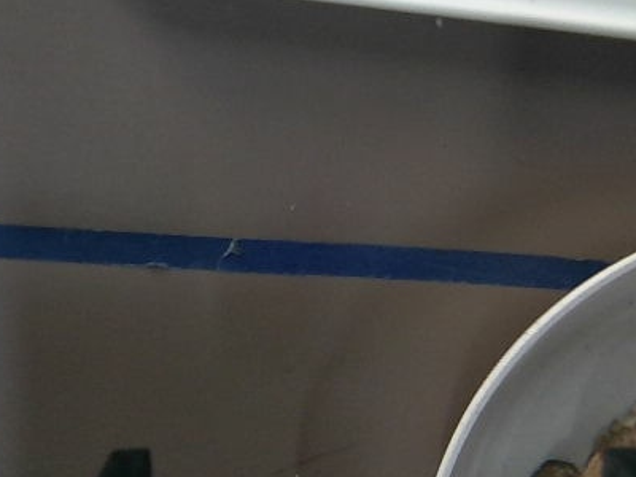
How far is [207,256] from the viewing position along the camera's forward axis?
8.32 inches

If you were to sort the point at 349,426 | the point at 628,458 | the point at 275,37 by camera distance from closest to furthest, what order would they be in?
the point at 628,458
the point at 275,37
the point at 349,426

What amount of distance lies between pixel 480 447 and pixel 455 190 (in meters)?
0.075

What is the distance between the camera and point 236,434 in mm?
221

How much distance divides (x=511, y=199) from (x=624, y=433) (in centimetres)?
7.3

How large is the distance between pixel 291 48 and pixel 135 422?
4.61 inches

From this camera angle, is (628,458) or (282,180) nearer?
(628,458)

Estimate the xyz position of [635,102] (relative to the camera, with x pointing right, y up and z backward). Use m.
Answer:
(0.091, 0.039, -0.212)

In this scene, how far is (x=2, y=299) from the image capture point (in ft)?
0.688

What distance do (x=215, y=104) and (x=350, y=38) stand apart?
0.042m

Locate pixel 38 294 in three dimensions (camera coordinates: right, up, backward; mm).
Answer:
(-79, -16, -210)

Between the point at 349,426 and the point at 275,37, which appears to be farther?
the point at 349,426

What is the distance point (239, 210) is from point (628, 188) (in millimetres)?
113

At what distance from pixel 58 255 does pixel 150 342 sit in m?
0.036

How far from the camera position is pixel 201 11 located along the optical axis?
20.0cm

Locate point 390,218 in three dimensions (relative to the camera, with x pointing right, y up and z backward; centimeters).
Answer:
(2.1, 0.6, -21.3)

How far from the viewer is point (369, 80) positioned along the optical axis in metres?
0.206

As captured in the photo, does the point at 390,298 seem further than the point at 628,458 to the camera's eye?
Yes

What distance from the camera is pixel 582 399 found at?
0.221 m

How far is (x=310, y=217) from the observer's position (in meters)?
0.211

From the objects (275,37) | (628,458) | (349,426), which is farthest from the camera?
(349,426)

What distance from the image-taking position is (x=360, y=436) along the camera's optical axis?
0.731 feet

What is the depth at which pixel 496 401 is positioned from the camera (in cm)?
21.0
